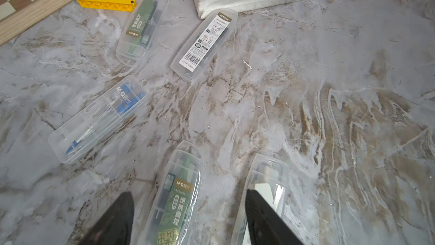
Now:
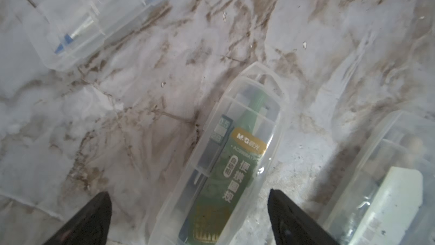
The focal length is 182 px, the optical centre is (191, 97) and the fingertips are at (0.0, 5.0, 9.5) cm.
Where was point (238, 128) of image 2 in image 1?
[177, 179]
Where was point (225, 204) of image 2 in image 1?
[175, 227]
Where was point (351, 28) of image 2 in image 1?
[229, 115]
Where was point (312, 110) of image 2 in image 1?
[218, 161]
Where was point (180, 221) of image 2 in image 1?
out of view
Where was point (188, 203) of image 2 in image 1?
[153, 235]
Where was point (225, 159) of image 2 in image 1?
[171, 198]
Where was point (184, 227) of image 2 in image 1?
out of view
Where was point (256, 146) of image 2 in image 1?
[187, 187]
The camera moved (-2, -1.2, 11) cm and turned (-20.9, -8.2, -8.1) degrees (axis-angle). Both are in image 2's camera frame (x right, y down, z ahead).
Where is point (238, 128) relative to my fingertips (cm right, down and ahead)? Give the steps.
Match in image 1: (177, 179)
Lens distortion: small, but non-square pixels can throw off triangulation
Estimated depth ≈ 12.0 cm
Right of the camera = (x - centre x) * depth / focal length = (238 - 191) * 12.0 / 182 = 3.1 cm
Down from the camera = (y - centre y) * depth / focal length = (128 - 97) * 12.0 / 182 = 2.0 cm
Offset = (right, down, depth) - fingertips = (3.1, 2.0, 12.0) - (0.0, 5.0, 9.5) = (3.1, -3.0, 2.5) cm
Would the fingertips close on that exact spot? no
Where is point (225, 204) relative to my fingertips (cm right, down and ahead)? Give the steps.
Match in image 1: (175, 227)
Lens distortion: small, but non-square pixels can throw off triangulation
Estimated depth ≈ 11.0 cm
Right of the camera ≈ 2.1 cm
Down from the camera ≈ 6.0 cm
Offset = (right, down, depth) - fingertips = (2.1, 6.0, 11.0) - (0.0, 5.0, 9.5) = (2.1, 1.0, 1.5) cm
Would the fingertips close on that exact spot? maybe
